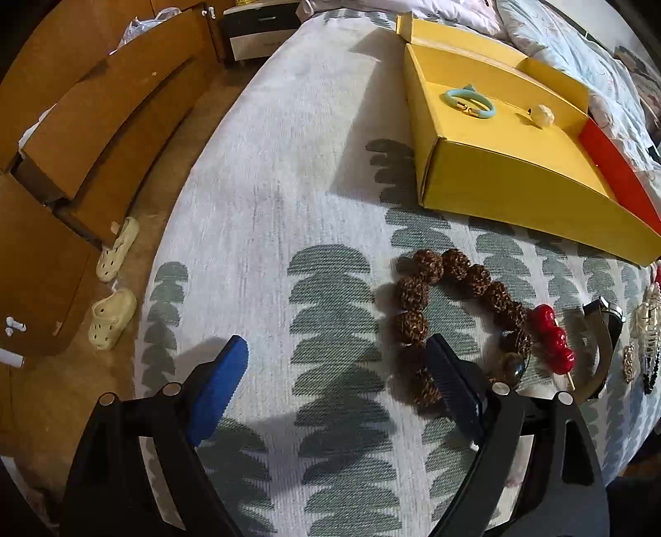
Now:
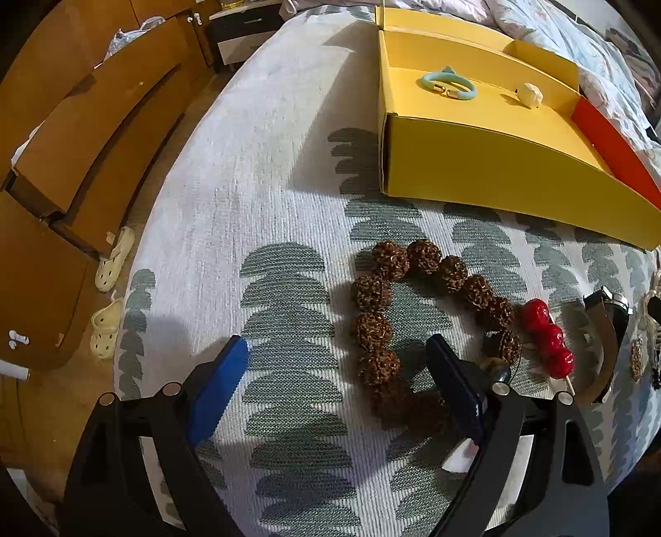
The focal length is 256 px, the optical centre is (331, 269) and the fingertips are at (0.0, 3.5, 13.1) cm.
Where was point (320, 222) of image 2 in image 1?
[364, 227]
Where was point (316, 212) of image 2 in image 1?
[360, 217]
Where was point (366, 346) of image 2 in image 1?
[407, 340]
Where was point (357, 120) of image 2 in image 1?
[392, 132]
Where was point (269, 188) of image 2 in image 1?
[313, 191]
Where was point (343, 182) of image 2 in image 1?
[382, 191]
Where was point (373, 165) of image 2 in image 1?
[409, 177]
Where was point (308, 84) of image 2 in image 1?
[341, 90]
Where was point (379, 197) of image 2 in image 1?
[414, 207]
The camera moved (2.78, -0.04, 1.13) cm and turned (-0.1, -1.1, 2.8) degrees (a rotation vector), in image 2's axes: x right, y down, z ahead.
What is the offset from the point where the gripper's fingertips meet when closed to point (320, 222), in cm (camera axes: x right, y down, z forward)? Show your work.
Match in image 1: (364, 227)
Lens distortion: small
Without the rotation = (364, 227) rotated by (0.1, 1.1, -2.8) degrees = (367, 225)
Shift in x = 367 − 320 = 47 px
Pixels from centre = 367 − 331 = 36 px
Depth = (focal length × move right − pixels from centre × move ahead) ÷ shift = (256 × 2.78 − 36 × 1.13) ÷ 47 = (711.68 − 40.68) ÷ 47 = 671 ÷ 47 = 14.3 cm
Right of the camera = (x − centre x) × depth ÷ focal length = (320 − 331) × 14.3 ÷ 256 = -0.6 cm
Down from the camera = (y − centre y) × depth ÷ focal length = (222 − 269) × 14.3 ÷ 256 = -2.6 cm
From the fingertips = (right, down, depth) − fingertips = (-0.6, -2.6, 14.3) − (0.0, 3.5, 13.1) = (-0.6, -6.1, 1.2) cm
Would closing now pinch that exact spot? no
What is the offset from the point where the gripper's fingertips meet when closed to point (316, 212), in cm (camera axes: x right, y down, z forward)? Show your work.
Match in image 1: (360, 217)
Lens distortion: small
Without the rotation = (360, 217) rotated by (0.1, 1.1, -2.8) degrees = (362, 215)
Shift in x = 362 − 316 = 46 px
Pixels from centre = 362 − 331 = 31 px
Depth = (focal length × move right − pixels from centre × move ahead) ÷ shift = (256 × 2.78 − 31 × 1.13) ÷ 46 = (711.68 − 35.03) ÷ 46 = 676.65 ÷ 46 = 14.7 cm
Right of the camera = (x − centre x) × depth ÷ focal length = (316 − 331) × 14.7 ÷ 256 = -0.9 cm
Down from the camera = (y − centre y) × depth ÷ focal length = (212 − 269) × 14.7 ÷ 256 = -3.3 cm
From the fingertips = (right, down, depth) − fingertips = (-0.9, -3.3, 14.7) − (0.0, 3.5, 13.1) = (-0.9, -6.8, 1.6) cm
Would closing now pinch that exact spot? no
